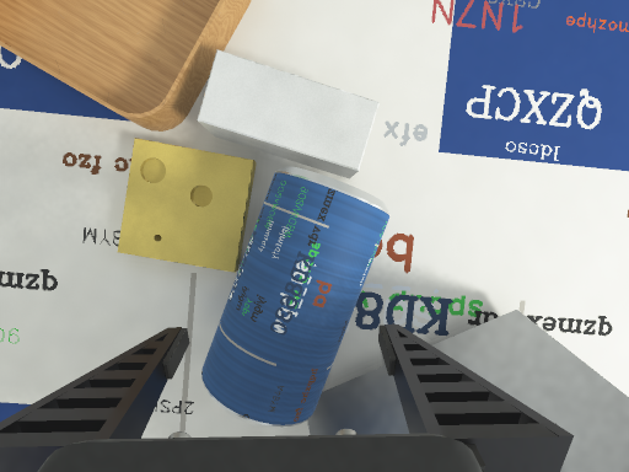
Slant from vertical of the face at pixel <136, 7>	90 degrees
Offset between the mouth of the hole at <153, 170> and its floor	0.3 cm
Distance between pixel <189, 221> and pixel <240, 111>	7.3 cm
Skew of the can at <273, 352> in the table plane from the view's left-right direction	69 degrees
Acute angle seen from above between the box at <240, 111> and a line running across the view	17 degrees
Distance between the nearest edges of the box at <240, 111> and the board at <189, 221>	0.8 cm
